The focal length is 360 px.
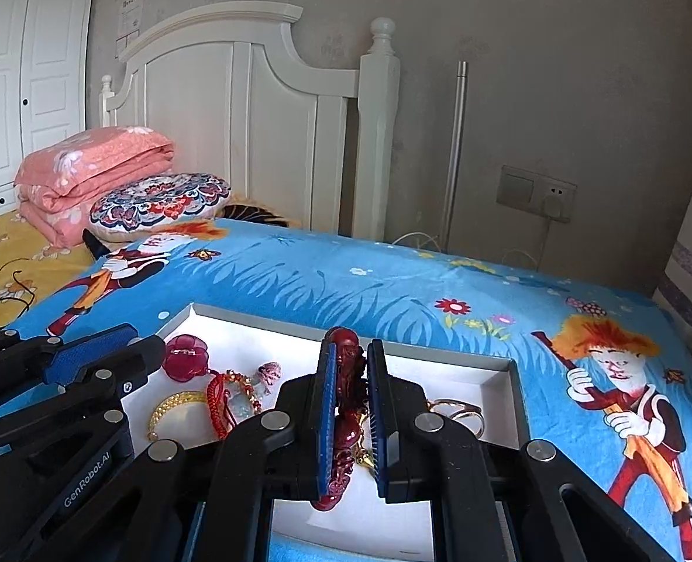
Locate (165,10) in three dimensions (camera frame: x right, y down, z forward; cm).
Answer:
(-74.6, -108.7, 102.2)

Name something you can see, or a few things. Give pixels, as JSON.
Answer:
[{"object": "red cord bracelet", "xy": [219, 403]}, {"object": "gold bangle", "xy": [170, 404]}]

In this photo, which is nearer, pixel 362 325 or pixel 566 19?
pixel 362 325

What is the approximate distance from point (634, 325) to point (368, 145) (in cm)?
64.9

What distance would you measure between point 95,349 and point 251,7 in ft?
3.297

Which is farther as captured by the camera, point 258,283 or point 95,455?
point 258,283

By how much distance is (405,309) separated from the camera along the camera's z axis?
15.21 inches

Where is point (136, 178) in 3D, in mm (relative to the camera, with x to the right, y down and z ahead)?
(-707, -337, 1029)

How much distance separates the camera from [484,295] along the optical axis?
0.421m

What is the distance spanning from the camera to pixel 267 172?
0.982m

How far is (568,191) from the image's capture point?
2.143 ft

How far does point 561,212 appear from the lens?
0.678 metres

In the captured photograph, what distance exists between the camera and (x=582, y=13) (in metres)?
0.472

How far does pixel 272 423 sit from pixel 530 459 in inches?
2.30

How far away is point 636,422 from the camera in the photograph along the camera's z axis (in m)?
0.227

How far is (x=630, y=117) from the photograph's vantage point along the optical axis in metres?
0.516

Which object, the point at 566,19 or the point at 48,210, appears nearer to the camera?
the point at 566,19

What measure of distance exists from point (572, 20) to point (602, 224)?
1.488 ft
